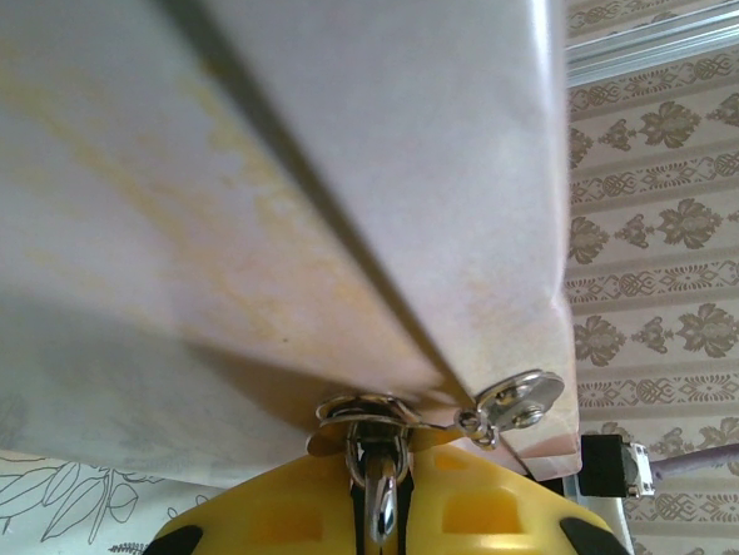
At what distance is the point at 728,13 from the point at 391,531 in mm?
830

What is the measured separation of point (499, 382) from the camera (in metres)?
0.066

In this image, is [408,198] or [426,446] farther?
[426,446]

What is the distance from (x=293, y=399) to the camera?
72mm

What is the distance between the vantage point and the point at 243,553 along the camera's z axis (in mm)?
58

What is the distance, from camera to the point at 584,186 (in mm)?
695

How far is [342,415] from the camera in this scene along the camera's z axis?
0.223ft

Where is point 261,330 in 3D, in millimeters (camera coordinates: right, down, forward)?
(-13, 6, 57)

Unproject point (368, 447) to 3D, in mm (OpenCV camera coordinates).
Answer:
(0, 24, 68)

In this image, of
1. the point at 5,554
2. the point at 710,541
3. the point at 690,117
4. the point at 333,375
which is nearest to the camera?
the point at 333,375

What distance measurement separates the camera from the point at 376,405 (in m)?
0.069

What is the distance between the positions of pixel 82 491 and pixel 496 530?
0.103 m

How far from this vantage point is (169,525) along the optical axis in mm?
64

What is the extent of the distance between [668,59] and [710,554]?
643 mm

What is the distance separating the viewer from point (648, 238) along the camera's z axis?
65.4cm

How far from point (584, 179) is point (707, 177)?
0.492 ft

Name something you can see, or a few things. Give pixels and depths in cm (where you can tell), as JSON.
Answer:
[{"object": "tin", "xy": [341, 174], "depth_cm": 4.0}, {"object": "thin wire ring", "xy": [363, 419]}, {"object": "key", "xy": [522, 397]}]

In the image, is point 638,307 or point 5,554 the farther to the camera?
point 638,307
